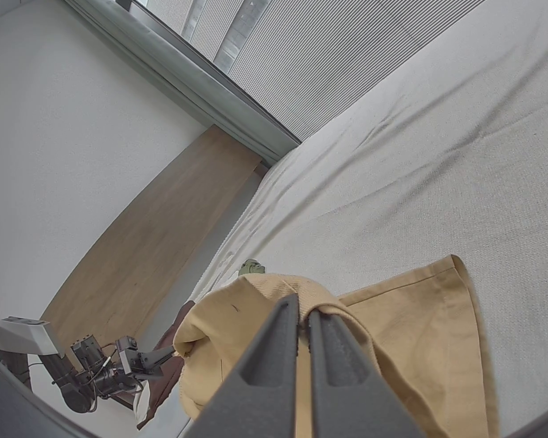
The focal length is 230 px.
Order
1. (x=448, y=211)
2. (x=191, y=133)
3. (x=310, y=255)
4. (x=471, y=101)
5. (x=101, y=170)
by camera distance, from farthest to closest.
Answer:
(x=191, y=133) > (x=101, y=170) > (x=310, y=255) > (x=471, y=101) > (x=448, y=211)

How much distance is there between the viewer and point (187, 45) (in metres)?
1.115

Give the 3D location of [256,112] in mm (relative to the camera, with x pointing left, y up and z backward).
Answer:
(110, 584, -1194)

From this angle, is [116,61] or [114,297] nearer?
[114,297]

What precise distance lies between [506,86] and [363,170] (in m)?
0.296

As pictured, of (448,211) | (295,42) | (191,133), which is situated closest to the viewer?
(448,211)

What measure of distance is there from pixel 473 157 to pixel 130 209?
1237 mm

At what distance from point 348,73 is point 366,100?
26.5 cm

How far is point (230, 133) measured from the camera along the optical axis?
1339 millimetres

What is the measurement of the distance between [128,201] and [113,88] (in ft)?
2.474

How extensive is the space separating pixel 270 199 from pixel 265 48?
769 millimetres

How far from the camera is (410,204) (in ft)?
0.884

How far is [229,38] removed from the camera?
3.271ft

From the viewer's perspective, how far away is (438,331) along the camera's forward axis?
15.1 cm

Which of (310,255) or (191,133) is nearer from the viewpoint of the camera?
(310,255)

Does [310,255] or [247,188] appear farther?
[247,188]

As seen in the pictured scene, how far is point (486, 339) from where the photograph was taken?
0.117m

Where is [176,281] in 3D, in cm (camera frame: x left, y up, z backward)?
(44.9, -29.5, -103.5)

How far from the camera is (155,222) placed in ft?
3.491

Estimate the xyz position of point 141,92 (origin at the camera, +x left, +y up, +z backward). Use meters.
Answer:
(0.876, 0.766, -1.241)

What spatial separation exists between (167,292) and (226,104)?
993mm

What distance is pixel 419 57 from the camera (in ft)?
1.727

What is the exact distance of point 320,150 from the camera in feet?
2.614
